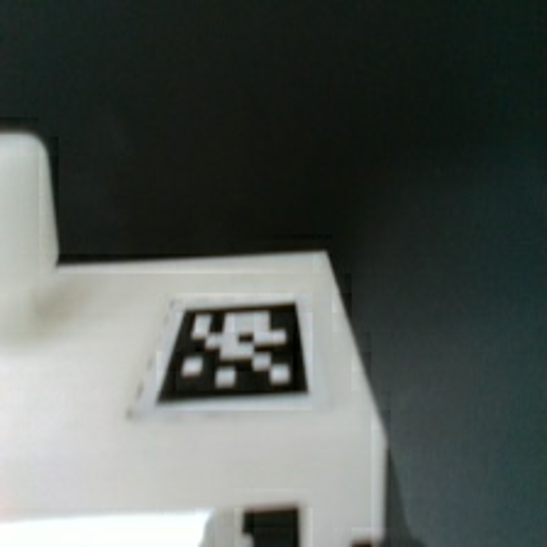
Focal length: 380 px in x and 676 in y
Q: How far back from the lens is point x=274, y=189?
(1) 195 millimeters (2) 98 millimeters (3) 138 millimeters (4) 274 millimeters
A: (2)
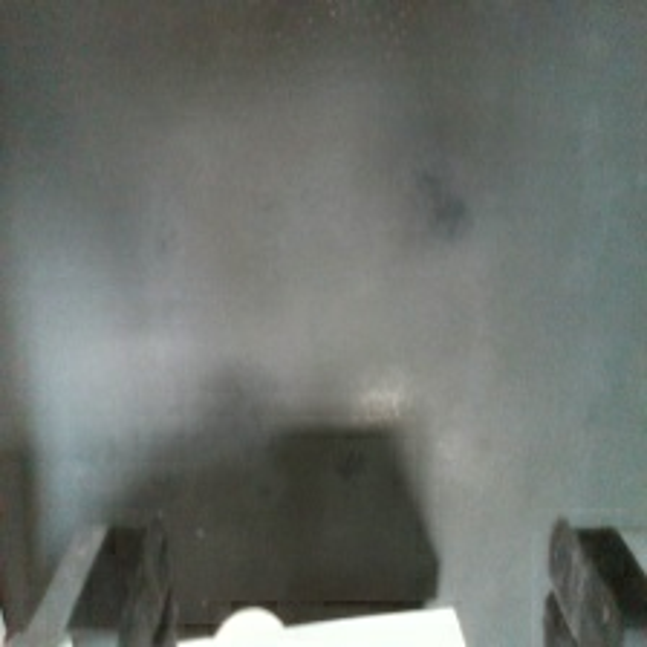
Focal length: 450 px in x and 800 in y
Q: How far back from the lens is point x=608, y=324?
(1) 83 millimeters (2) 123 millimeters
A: (2)
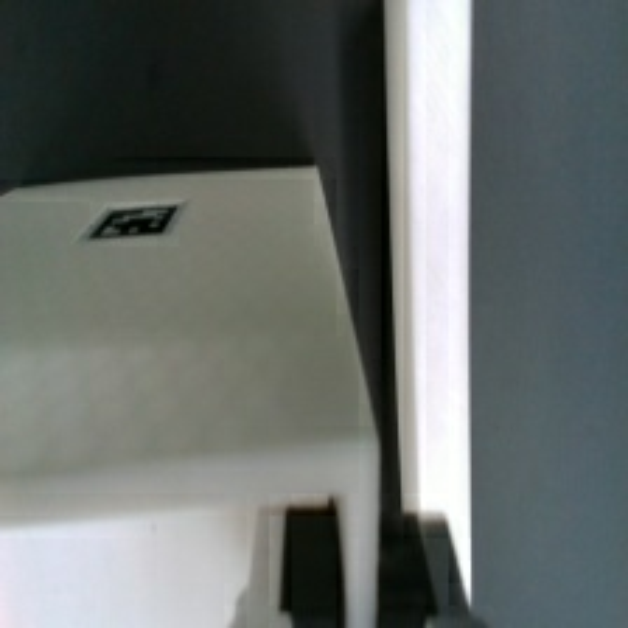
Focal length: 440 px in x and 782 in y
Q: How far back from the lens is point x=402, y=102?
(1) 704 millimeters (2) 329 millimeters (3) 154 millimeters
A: (3)
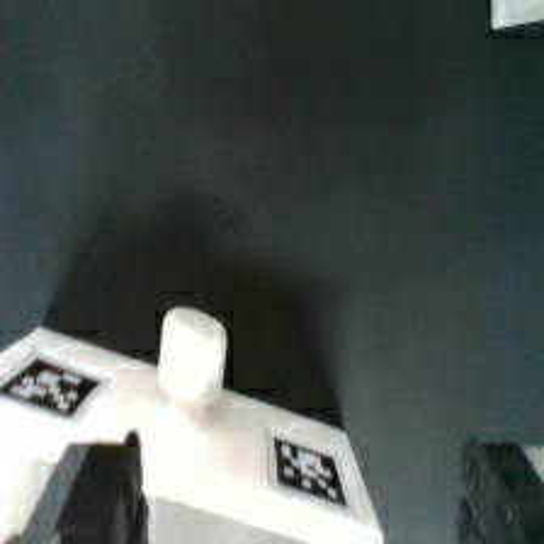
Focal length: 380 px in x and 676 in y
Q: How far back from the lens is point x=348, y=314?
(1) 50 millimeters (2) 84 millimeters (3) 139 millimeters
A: (3)
